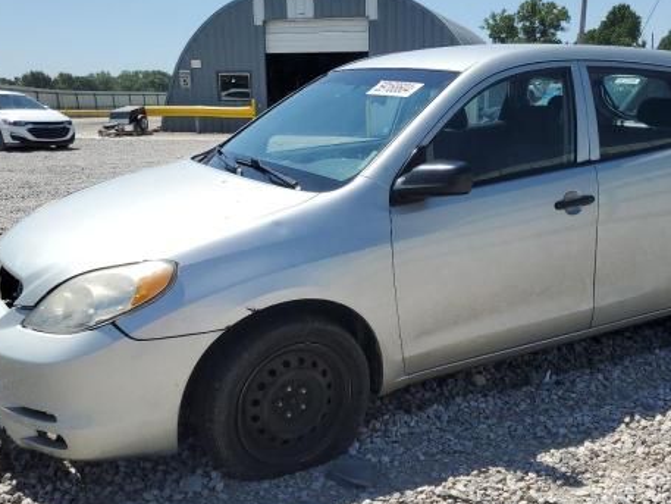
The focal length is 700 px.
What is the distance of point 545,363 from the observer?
406 centimetres

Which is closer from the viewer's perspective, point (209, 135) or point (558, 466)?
point (558, 466)

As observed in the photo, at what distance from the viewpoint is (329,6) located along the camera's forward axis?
28009 millimetres

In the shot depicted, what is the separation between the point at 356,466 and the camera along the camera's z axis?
3048 mm

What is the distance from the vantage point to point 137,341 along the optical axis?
8.56ft

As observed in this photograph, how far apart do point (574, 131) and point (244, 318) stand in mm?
1978

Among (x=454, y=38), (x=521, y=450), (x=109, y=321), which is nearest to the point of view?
(x=109, y=321)

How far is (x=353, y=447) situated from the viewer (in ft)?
10.5

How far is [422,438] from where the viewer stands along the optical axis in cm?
329

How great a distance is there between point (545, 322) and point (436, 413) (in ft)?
2.36

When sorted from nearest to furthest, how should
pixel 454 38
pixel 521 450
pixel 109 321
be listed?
pixel 109 321
pixel 521 450
pixel 454 38

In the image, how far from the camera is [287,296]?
279 centimetres

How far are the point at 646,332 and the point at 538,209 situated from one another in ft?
5.71

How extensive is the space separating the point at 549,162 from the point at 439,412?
1.37 meters

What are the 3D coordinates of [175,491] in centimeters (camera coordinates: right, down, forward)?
(-65, 98, 292)

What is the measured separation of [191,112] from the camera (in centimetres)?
2850

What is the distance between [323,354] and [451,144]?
113cm

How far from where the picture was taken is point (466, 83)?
10.9 feet

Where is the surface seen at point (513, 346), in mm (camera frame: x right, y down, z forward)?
(891, 471, 3480)

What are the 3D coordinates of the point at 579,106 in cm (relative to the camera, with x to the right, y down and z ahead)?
(127, -76, 360)

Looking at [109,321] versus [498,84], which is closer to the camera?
[109,321]

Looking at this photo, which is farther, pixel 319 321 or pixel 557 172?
pixel 557 172

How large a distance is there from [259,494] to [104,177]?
1119 centimetres
